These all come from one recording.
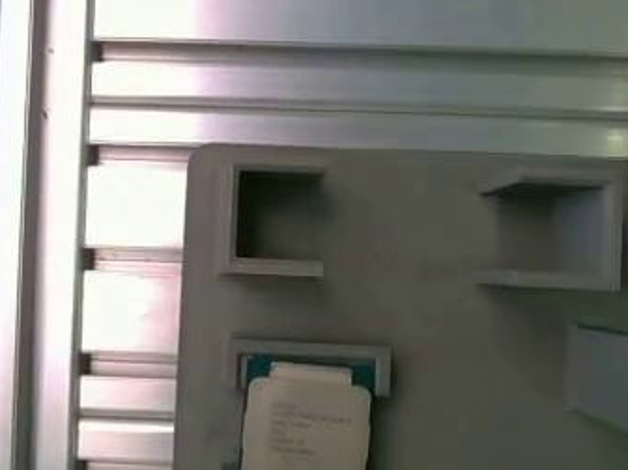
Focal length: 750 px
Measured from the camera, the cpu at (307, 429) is 10.2 in away.
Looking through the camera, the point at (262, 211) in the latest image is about 10.8 in away.
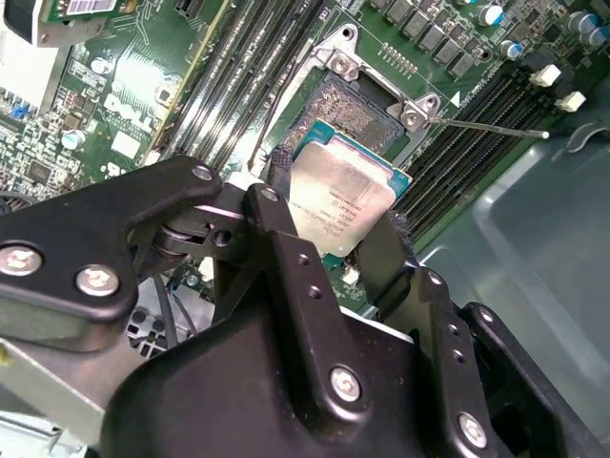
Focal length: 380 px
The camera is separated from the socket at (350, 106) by 7.7 in.
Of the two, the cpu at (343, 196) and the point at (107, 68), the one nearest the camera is the cpu at (343, 196).
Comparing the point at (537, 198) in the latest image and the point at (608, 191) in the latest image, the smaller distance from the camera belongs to the point at (608, 191) in the latest image.
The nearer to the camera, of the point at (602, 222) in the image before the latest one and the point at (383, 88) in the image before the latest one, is the point at (602, 222) in the image before the latest one.
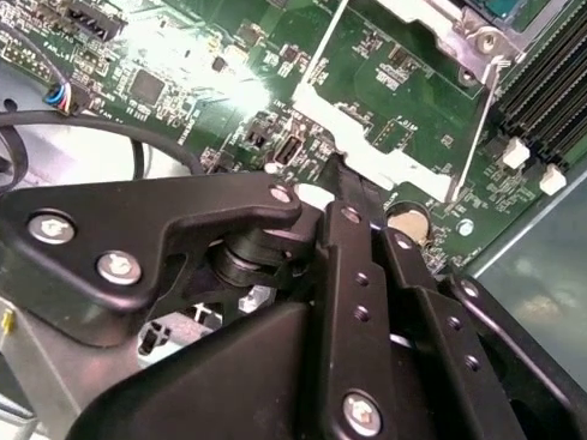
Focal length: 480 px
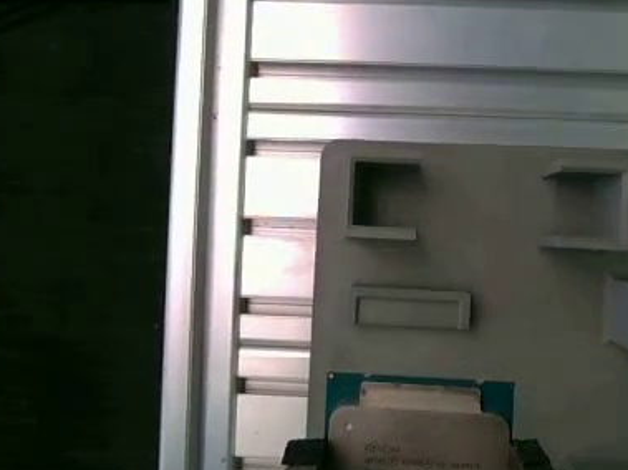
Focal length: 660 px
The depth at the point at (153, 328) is 47.1 in.
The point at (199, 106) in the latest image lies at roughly 13.2 in from the camera.
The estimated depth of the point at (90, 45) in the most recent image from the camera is 47.7 in.
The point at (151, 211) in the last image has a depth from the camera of 47.1 in.
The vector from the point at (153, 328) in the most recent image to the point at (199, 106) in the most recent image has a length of 36.1 in.
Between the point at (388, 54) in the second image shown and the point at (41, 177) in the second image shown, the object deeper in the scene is the point at (41, 177) in the second image shown.
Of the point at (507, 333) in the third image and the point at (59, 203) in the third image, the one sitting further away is the point at (507, 333) in the third image.
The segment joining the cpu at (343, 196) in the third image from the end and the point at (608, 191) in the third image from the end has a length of 4.7 in.
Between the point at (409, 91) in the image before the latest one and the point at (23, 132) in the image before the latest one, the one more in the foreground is the point at (409, 91) in the image before the latest one.
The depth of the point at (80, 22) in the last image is 47.8 in.
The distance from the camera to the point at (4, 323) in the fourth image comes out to 48.5 in.
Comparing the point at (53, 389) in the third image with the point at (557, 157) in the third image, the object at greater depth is the point at (557, 157) in the third image.
